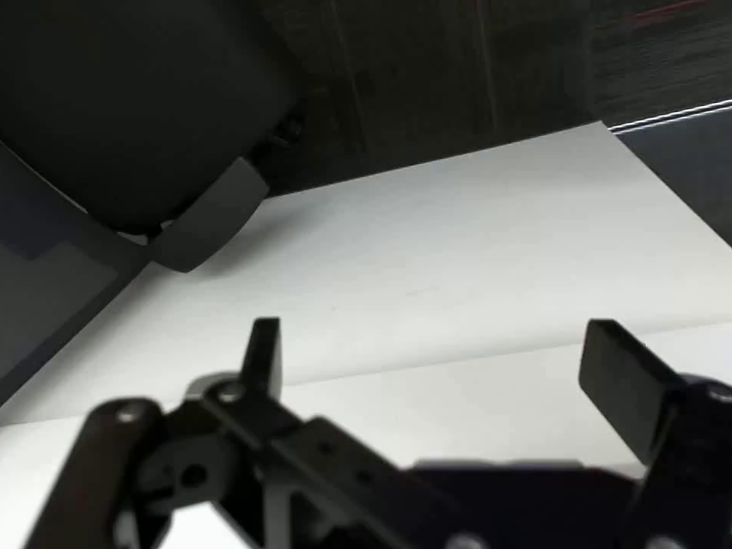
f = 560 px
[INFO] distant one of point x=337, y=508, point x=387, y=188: Point x=387, y=188
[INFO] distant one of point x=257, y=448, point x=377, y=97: Point x=377, y=97
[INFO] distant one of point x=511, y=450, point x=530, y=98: Point x=530, y=98
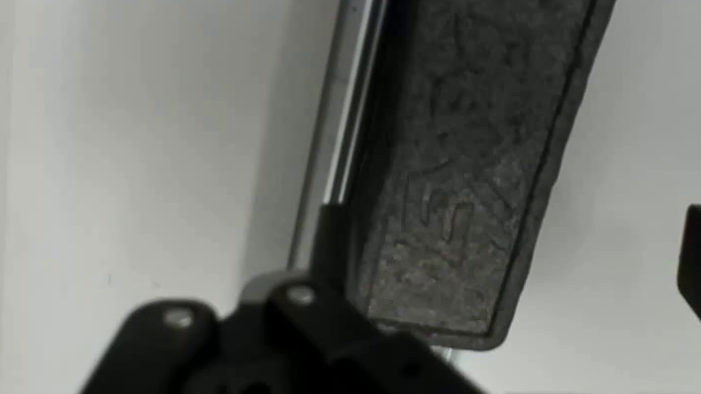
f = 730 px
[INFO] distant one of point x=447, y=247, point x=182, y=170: Point x=182, y=170
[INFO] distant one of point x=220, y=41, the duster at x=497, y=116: Point x=220, y=41
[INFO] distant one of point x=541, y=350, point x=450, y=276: Point x=541, y=350
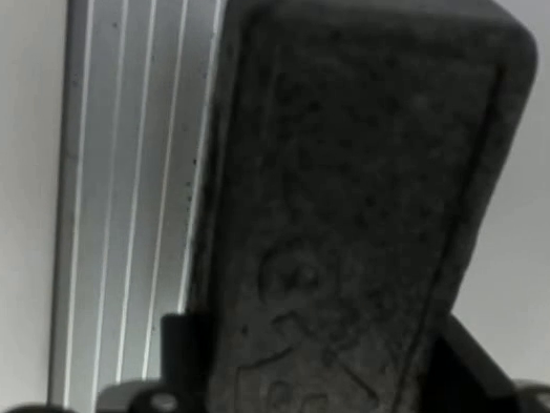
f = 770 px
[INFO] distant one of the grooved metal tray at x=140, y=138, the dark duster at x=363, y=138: The grooved metal tray
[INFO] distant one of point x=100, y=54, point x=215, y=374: Point x=100, y=54
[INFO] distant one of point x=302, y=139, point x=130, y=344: Point x=130, y=344
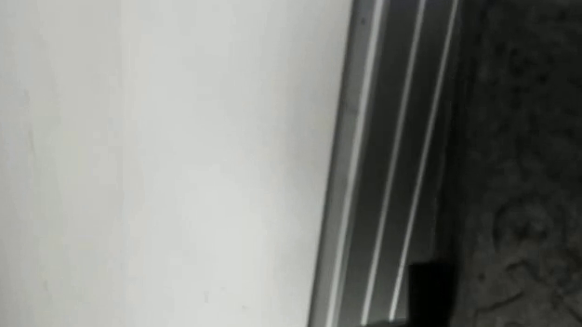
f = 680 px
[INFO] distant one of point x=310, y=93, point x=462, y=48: Point x=310, y=93
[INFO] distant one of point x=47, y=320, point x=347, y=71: Point x=47, y=320
